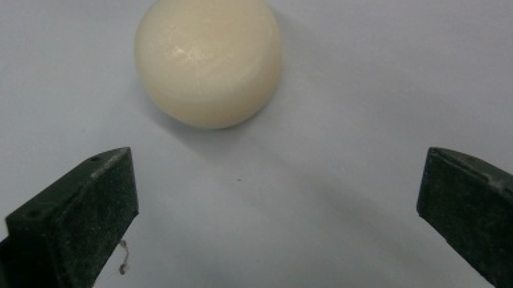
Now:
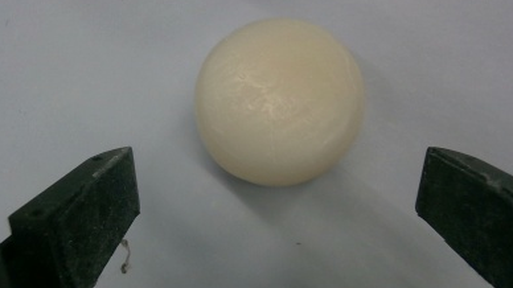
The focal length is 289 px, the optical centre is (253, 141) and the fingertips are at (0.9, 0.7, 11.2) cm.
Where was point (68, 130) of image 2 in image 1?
[31, 99]
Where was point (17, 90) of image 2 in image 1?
out of view
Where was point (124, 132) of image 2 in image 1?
[83, 97]
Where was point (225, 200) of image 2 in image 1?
[173, 146]
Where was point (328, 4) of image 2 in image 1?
out of view
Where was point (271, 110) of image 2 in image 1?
[196, 52]
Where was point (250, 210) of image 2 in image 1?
[195, 153]
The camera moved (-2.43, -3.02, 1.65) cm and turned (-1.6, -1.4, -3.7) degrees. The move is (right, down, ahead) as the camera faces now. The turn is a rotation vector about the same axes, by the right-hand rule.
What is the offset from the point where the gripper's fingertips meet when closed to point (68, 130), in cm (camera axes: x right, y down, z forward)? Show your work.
Same point in image 1: (31, 99)
Lens distortion: small
Corrected for the turn = (31, 99) rotated by (1.6, 1.4, 3.7) degrees = (44, 78)
Parallax in y = 78 − 130 = -52 px
Pixels from centre = 78 − 141 = -63 px
Depth = (focal length × move down − pixels from centre × move ahead) / parallax = (289 × (-3.02) − (-63) × 1.65) / (-52) = (-872.78 − (-103.95)) / (-52) = -768.83 / (-52) = 14.8 cm
Right of the camera = (x − centre x) × depth / focal length = (68 − 253) × 14.8 / 289 = -9.5 cm
Down from the camera = (y − centre y) × depth / focal length = (130 − 141) × 14.8 / 289 = -0.6 cm
From the fingertips = (right, down, depth) − fingertips = (-9.5, -0.6, 14.8) − (0.9, 0.7, 11.2) = (-10.4, -1.3, 3.6) cm
Between the fingers? no
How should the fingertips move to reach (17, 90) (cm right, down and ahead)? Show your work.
Same point in image 1: out of view, so can't triangulate
Depth ≈ 15.7 cm
Right of the camera ≈ -13.0 cm
Down from the camera ≈ -2.8 cm
From the fingertips = (right, down, depth) − fingertips = (-13.0, -2.8, 15.7) − (0.9, 0.7, 11.2) = (-13.9, -3.5, 4.5) cm
Between the fingers? no
